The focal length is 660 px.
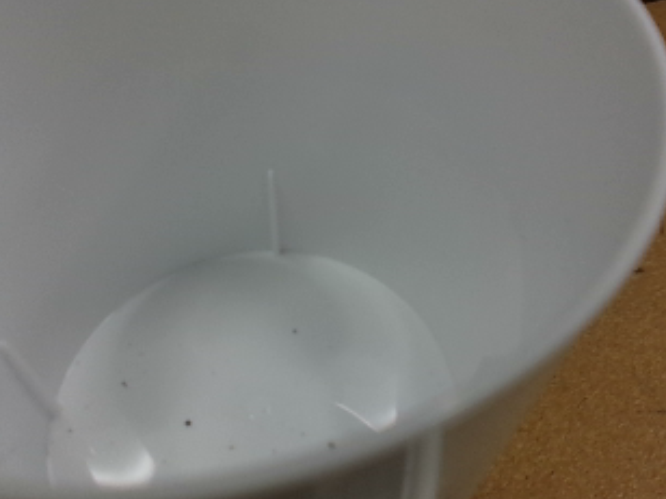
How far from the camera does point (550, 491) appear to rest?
38.2 cm

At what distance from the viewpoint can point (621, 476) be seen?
0.387 meters

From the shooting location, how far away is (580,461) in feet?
1.296

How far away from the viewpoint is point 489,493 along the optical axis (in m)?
0.382

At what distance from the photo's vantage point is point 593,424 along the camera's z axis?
1.352ft

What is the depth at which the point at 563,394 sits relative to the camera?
0.429m

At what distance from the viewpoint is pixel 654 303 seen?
1.586 ft

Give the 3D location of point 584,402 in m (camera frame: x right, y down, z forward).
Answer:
(0.161, 0.098, 0.423)

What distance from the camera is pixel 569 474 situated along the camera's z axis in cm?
38.9

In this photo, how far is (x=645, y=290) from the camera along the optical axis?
492mm
